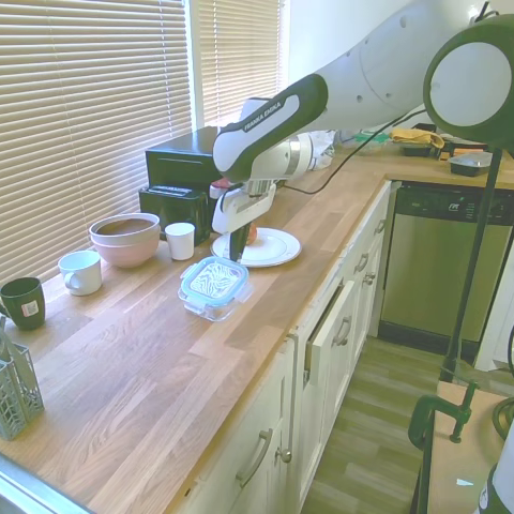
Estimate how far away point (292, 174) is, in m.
0.74
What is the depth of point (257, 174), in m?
0.70
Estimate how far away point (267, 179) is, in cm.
73.0
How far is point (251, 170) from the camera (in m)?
0.69
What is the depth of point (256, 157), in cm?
66.3
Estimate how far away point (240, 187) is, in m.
0.83
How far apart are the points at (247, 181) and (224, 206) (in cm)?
10.1
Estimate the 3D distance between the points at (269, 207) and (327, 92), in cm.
42.9
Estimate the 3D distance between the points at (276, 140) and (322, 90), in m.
0.10
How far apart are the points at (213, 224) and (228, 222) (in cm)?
3.3
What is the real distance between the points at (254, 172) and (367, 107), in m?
0.22
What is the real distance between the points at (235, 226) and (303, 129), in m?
0.30
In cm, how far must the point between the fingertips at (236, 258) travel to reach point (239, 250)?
3.6
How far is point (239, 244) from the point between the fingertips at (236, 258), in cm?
4.9
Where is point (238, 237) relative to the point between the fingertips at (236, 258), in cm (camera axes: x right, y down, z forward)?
0.1, -4.7, -4.8
